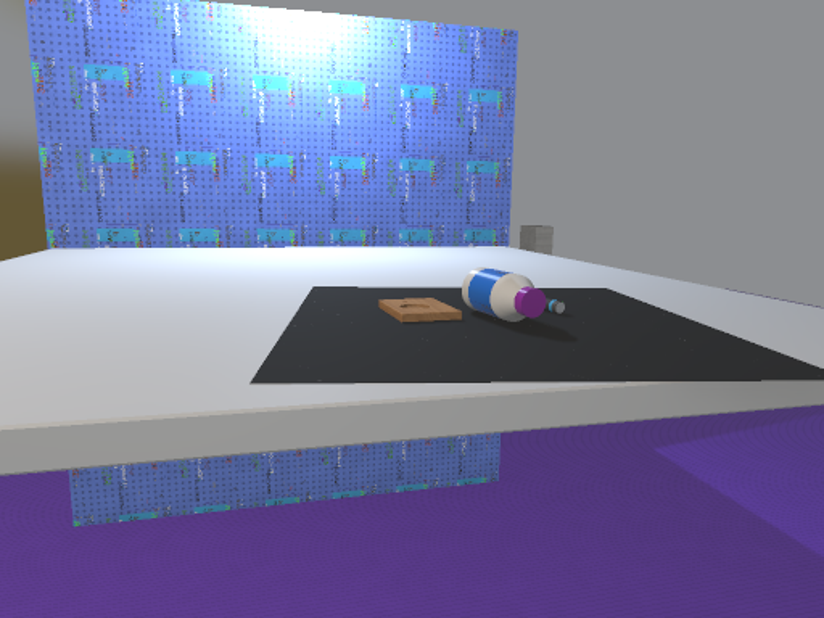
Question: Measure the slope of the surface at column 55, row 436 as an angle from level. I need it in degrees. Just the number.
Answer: 90

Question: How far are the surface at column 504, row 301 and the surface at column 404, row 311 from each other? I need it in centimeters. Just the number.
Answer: 10.5

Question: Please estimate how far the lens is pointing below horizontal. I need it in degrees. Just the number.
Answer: 10

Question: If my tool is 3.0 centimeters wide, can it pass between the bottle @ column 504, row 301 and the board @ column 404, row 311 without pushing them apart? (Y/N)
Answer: N

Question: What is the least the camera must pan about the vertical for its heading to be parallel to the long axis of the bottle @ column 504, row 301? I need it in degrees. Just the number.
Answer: 24

